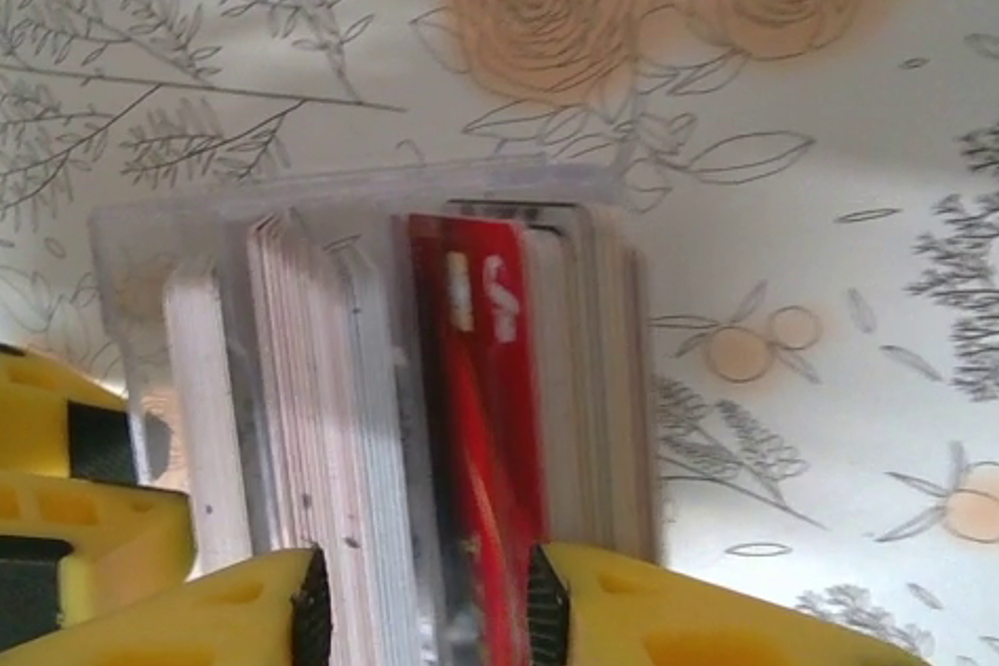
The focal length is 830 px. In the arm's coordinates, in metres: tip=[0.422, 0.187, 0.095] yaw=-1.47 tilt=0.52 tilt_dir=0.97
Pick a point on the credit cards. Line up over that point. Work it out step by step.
Credit cards: at (468, 399)
Spot straight below the gripper: (478, 527)
Offset right in the image ≈ -0.002 m
Offset up in the image ≈ 0.015 m
Image right, in the arm's axes = (cos(yaw), sin(yaw)) = (cos(-1.47), sin(-1.47)) = (0.101, -0.995)
Image up, in the arm's axes = (-sin(yaw), cos(yaw)) = (0.995, 0.101)
Move = offset right × image right + offset up × image up = -0.002 × (0.101, -0.995) + 0.015 × (0.995, 0.101) = (0.015, 0.004) m
Target = tip + move = (0.422, 0.187) + (0.015, 0.004) = (0.437, 0.191) m
Length of the move = √(0.015² + 0.004²) = 0.016 m
Lined up already (within 0.02 m)? 0.016 < 0.02, so yes
